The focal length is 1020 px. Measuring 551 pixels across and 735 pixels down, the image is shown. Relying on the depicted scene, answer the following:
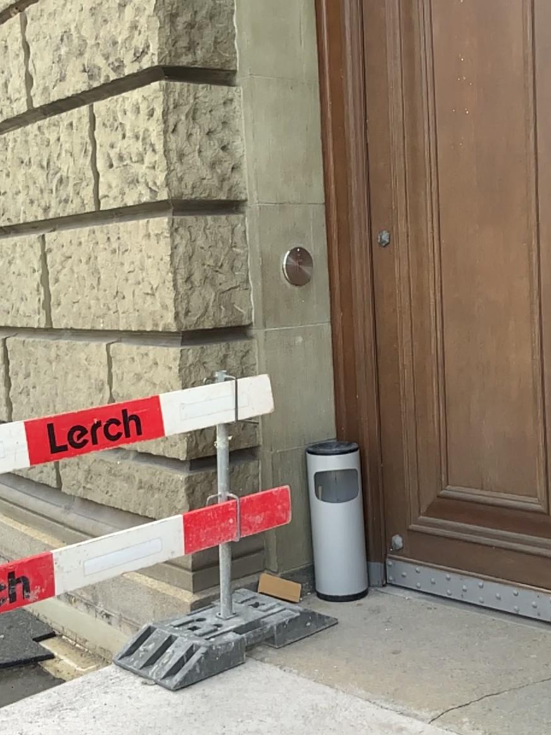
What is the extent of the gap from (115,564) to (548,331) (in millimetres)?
1735

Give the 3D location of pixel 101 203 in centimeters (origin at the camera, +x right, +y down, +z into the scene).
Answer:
(-73, -69, 427)

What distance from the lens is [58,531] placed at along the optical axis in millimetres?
4813

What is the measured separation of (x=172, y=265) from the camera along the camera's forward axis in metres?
3.95

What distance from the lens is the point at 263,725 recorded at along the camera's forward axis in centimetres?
312

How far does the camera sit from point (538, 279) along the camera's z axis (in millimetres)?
3664

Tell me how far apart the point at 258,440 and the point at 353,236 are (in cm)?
94

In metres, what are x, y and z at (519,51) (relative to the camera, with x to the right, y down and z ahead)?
(0.87, -1.13, 3.61)

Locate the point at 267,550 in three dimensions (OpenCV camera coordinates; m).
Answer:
(-0.03, 0.76, 4.25)

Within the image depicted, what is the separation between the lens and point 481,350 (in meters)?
3.88

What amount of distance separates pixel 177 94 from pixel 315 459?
1553 mm

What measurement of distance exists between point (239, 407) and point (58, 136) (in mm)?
1766

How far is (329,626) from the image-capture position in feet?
12.7

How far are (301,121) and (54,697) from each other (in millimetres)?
2420

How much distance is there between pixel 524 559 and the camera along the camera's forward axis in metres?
3.82

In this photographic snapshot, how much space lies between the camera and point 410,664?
350 centimetres

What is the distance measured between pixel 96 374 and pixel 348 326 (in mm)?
1149

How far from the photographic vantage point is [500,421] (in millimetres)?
3845
